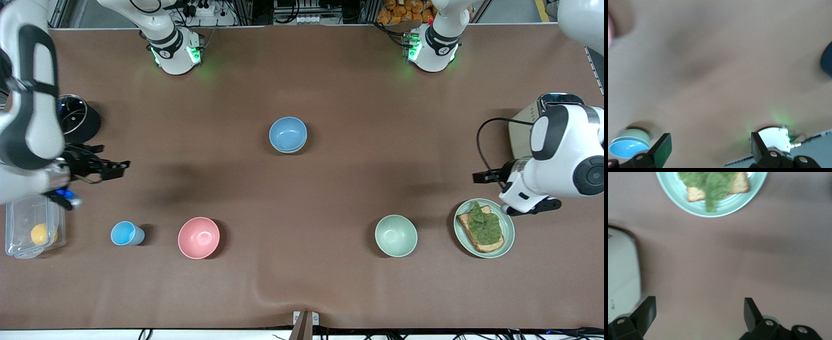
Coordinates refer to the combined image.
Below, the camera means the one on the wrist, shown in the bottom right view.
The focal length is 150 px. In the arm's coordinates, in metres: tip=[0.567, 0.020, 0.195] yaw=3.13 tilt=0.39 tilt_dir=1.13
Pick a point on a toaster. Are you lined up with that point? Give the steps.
Toaster: at (608, 271)
Going straight down, the gripper lands at: (719, 239)
Error right in the image ~ -0.209 m
Error up in the image ~ -0.035 m
Image right, in the arm's axes = (cos(yaw), sin(yaw)) = (cos(3.13), sin(3.13)) = (-1.000, 0.012)
Image up, in the arm's axes = (-sin(yaw), cos(yaw)) = (-0.012, -1.000)
Move = error right * image right + error up * image up = -0.209 * (-1.000, 0.012) + (-0.035) * (-0.012, -1.000) = (0.209, 0.032) m
New position = tip + move = (0.567, 0.020) + (0.209, 0.032) = (0.776, 0.052) m
Length of the move = sqrt(0.209**2 + 0.032**2) = 0.211 m
Lined up (within 0.02 m)? 0.211 >= 0.02, so no
